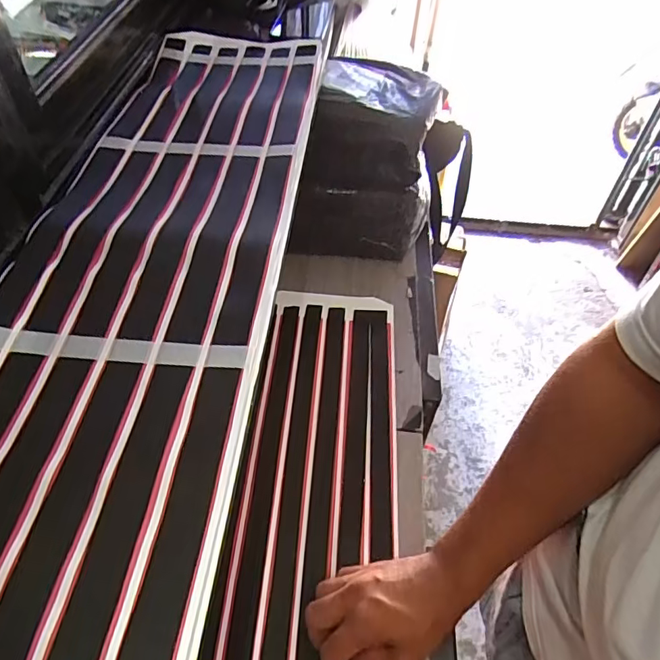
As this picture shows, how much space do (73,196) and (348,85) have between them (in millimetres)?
416

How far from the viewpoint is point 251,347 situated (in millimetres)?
360

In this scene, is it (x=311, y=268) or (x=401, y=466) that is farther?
(x=311, y=268)

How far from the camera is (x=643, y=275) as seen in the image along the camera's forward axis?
187.9 cm

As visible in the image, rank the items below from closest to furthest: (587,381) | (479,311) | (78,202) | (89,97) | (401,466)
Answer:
(587,381), (78,202), (401,466), (89,97), (479,311)

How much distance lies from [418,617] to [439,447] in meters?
1.124

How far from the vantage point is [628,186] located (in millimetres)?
1920

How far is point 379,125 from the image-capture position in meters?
0.666

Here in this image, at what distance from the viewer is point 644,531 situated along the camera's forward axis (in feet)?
1.096

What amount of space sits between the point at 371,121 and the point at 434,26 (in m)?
0.973

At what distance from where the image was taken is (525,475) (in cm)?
40.7

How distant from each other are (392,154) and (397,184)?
0.185 ft

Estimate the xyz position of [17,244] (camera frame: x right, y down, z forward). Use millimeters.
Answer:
(-254, -70, 415)

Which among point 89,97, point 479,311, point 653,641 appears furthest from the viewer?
point 479,311

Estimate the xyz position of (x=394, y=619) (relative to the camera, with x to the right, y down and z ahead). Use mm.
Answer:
(56, 251, 444)

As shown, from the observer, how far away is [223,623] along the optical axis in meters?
0.515

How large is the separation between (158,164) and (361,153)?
29.6cm

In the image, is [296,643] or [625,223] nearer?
[296,643]

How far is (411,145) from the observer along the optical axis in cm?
68.4

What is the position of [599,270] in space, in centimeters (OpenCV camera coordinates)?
(104.8, -23.1, 197.0)

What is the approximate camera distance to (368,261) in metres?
0.864

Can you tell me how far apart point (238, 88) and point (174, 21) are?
33.7 cm

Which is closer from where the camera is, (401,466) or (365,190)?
(401,466)
